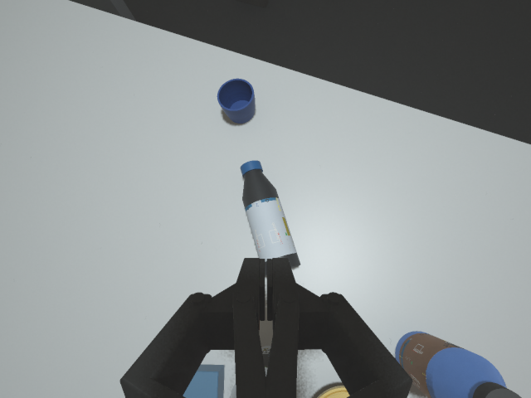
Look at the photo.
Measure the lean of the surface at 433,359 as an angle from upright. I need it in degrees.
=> 0
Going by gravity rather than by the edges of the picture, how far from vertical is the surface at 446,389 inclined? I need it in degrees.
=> 28
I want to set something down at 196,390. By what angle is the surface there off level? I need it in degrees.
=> 0
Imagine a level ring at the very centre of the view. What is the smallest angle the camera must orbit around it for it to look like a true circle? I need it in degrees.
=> 17
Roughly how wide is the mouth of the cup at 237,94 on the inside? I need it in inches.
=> 2.0
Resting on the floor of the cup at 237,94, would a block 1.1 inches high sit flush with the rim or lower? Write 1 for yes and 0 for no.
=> 1
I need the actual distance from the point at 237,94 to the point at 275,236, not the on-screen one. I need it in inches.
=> 9.5
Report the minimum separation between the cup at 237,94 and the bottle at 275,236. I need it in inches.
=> 3.1
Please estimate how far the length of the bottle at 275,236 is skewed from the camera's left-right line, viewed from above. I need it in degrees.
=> 73
